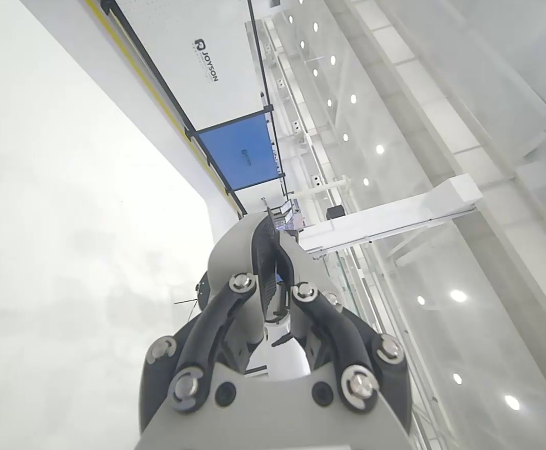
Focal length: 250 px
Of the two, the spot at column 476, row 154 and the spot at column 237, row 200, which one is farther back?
The spot at column 237, row 200

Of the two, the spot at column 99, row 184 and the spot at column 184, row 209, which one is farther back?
The spot at column 184, row 209

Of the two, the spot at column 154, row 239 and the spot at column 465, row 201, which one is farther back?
The spot at column 465, row 201

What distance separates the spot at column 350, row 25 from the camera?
4.56 m

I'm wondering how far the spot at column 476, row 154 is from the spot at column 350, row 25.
3.58 m

